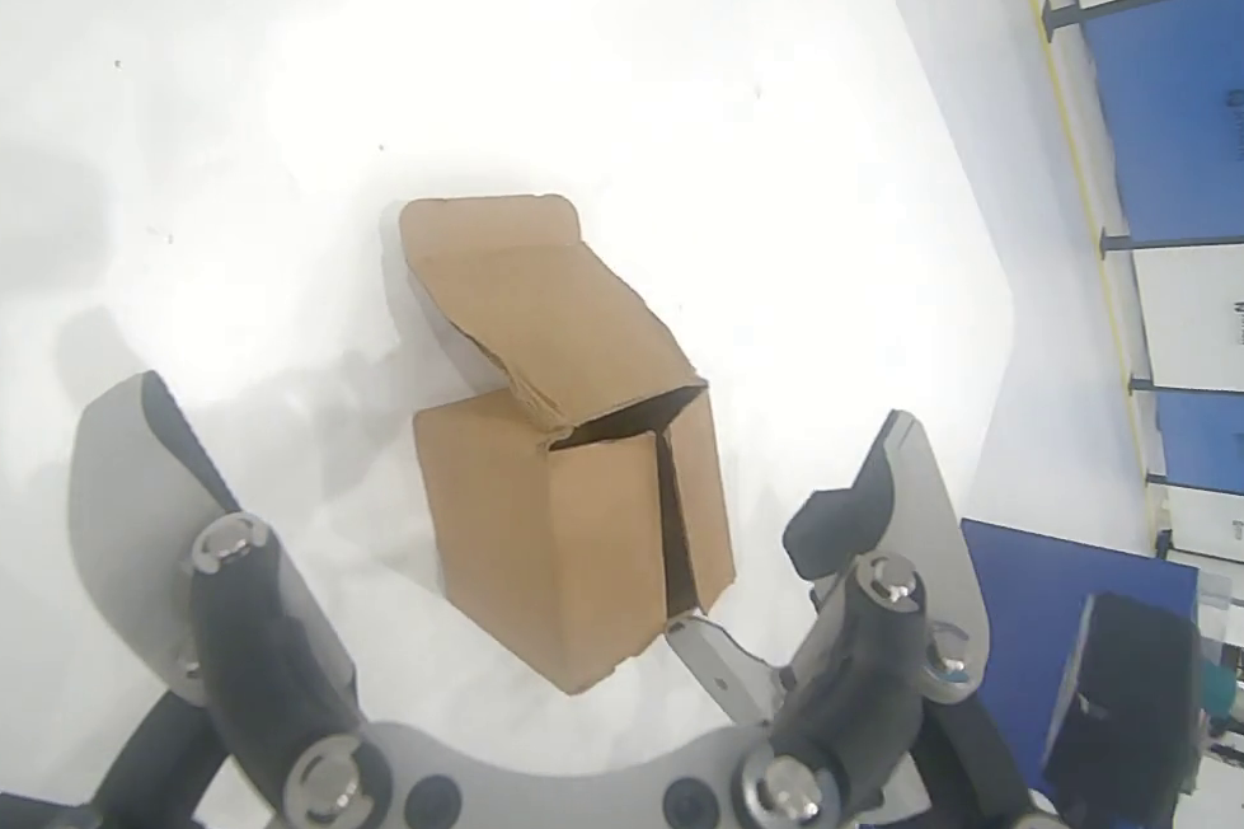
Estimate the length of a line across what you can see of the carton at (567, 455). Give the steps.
Real span ≈ 17.7 cm
Edges: (529, 197), (601, 679)
Apparent span = sqrt((601 - 529)^2 + (679 - 197)^2) = 487 px
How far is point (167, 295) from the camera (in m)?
0.183
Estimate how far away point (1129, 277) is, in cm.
336.9
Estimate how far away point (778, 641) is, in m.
0.405
